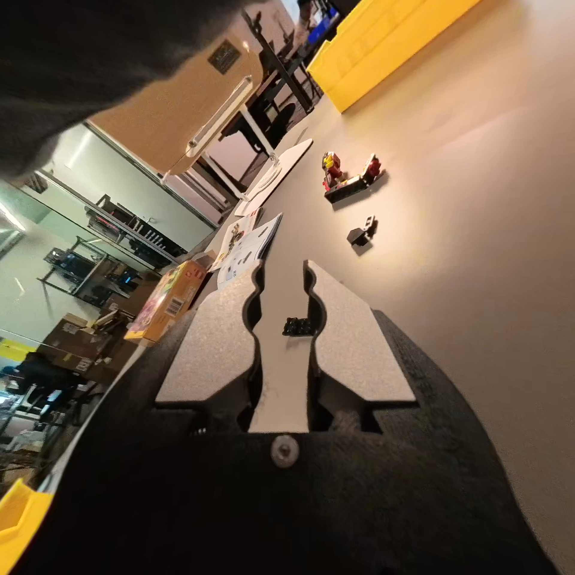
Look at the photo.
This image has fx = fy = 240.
Q: What distance is the point at column 510, row 168 from the camera at?
A. 37 mm B. 161 mm C. 77 mm D. 17 mm
A: B
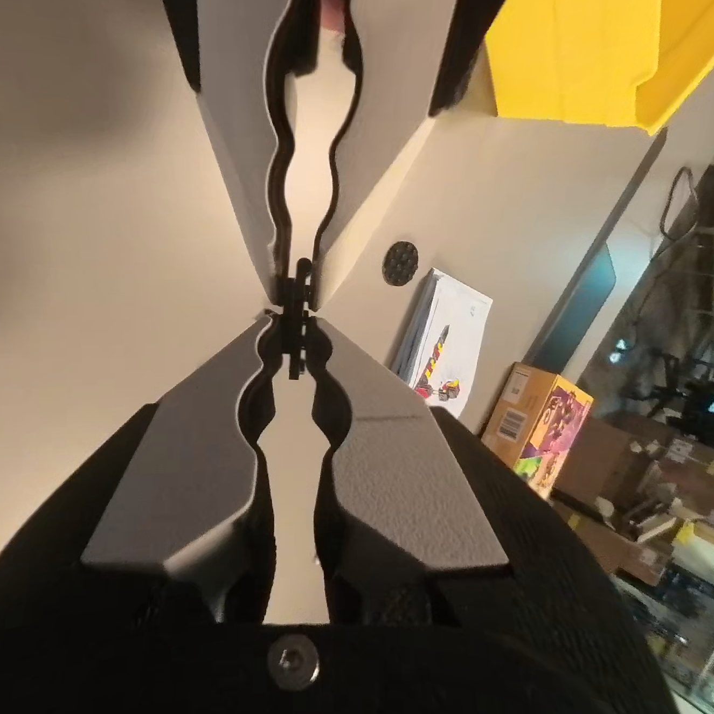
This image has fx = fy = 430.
Q: What distance is the point at column 315, row 602 from the camera at?
A. 278 mm B. 132 mm C. 192 mm D. 402 mm
A: D
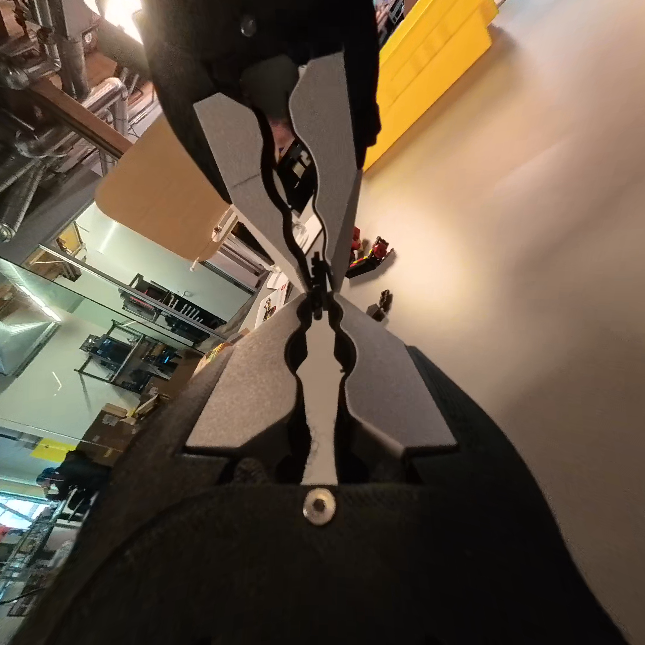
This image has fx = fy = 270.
Q: What distance is the point at column 48, row 273 from the camera at?
A. 6483 mm B. 3944 mm
A: B
